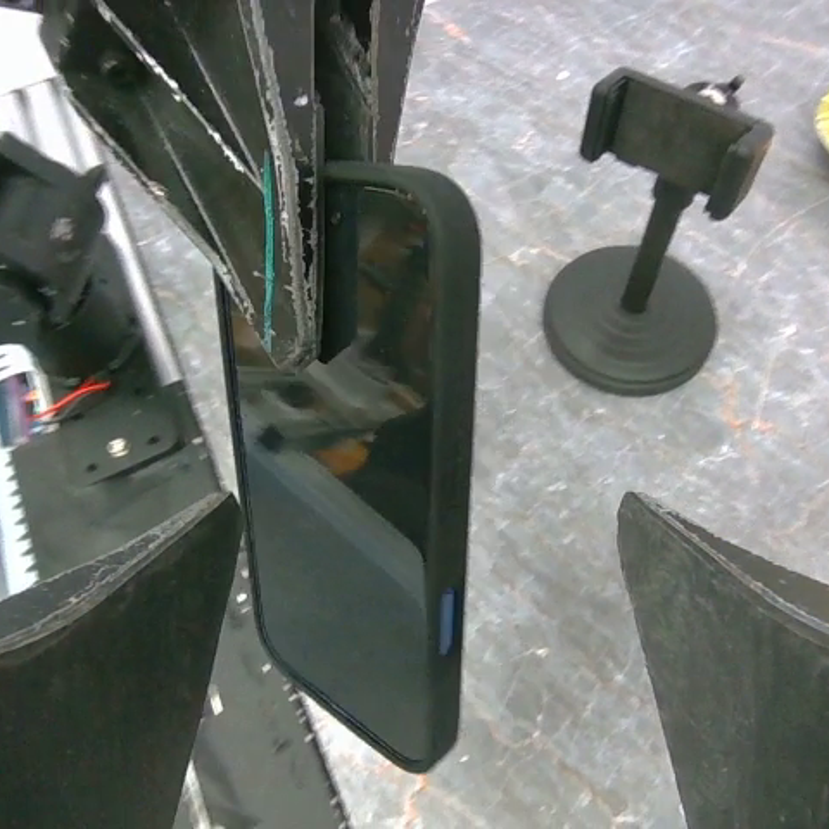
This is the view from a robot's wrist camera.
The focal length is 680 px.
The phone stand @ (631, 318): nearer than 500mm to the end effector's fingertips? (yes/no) yes
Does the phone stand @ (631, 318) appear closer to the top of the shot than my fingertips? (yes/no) yes
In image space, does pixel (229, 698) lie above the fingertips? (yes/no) no
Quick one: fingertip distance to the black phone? approximately 22mm
